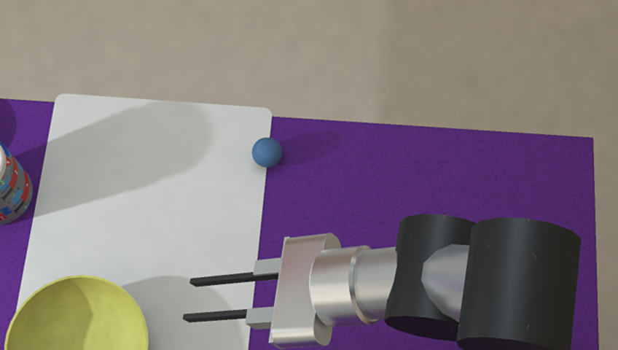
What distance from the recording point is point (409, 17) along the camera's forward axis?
2375 millimetres

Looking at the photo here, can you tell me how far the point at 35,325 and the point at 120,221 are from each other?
171 mm

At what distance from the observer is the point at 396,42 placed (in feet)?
7.716

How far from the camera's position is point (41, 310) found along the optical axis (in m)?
1.210

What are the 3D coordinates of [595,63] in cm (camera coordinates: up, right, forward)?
(26.6, 68.4, 232.8)

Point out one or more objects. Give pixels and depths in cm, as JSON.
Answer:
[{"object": "ball", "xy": [267, 152], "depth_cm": 126.8}]

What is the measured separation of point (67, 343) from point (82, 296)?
61 millimetres

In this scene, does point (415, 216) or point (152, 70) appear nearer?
point (415, 216)

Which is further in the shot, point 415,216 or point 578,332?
point 578,332

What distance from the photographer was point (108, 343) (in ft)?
3.999

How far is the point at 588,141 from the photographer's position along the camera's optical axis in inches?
51.64

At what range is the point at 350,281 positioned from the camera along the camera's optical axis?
0.886m

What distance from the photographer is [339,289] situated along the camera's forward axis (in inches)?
35.04

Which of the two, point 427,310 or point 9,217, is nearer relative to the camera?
point 427,310

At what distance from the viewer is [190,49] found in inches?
92.49

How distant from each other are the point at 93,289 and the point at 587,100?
57.37 inches

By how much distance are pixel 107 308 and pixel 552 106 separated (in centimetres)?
139.0

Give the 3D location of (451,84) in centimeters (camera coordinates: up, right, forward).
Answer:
(21.4, 33.8, 231.2)
